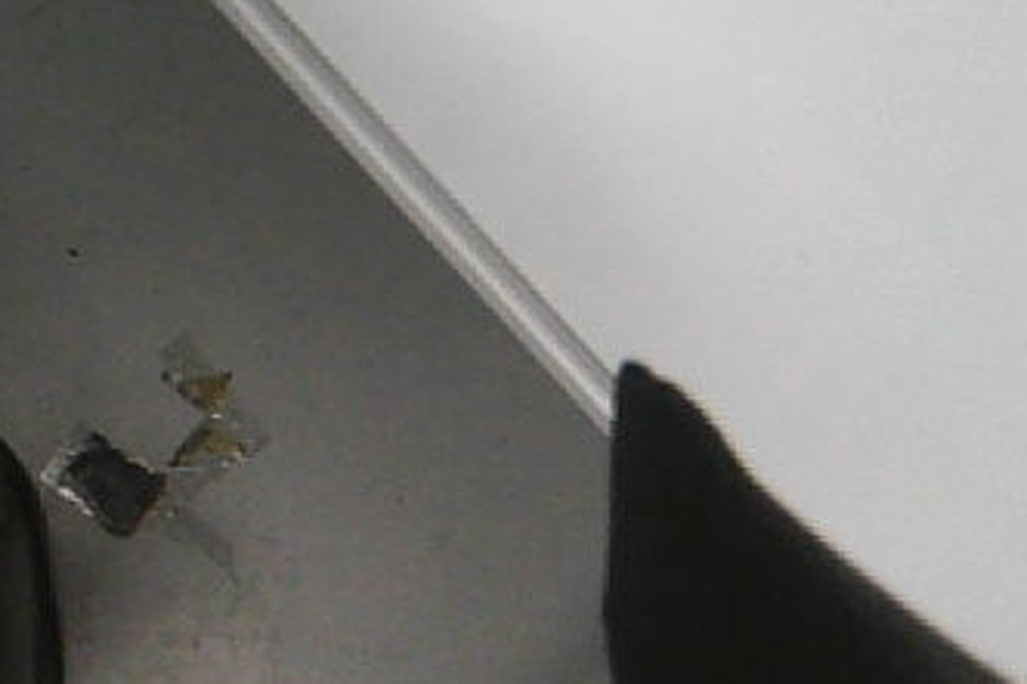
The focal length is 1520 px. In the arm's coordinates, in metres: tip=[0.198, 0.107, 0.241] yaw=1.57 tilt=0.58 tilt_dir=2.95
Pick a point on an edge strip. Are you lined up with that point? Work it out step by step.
Edge strip: pixel (249, 13)
Where the gripper would land: (163, 468)
Gap right in the image ≈ 0.016 m
Gap up in the image ≈ 0.134 m
Image right, in the arm's axes = (cos(yaw), sin(yaw)) = (cos(1.57), sin(1.57)) = (0.001, 1.000)
Image up, in the arm's axes = (-sin(yaw), cos(yaw)) = (-1.000, 0.001)
Move = gap right × image right + gap up × image up = 0.016 × (0.001, 1.000) + 0.134 × (-1.000, 0.001) = (-0.134, 0.016) m
Target = tip + move = (0.198, 0.107) + (-0.134, 0.016) = (0.064, 0.123) m
Distance to move = √((-0.134)² + 0.016²) = 0.135 m
Lined up (within 0.02 m)? 0.135 ≥ 0.02, so no
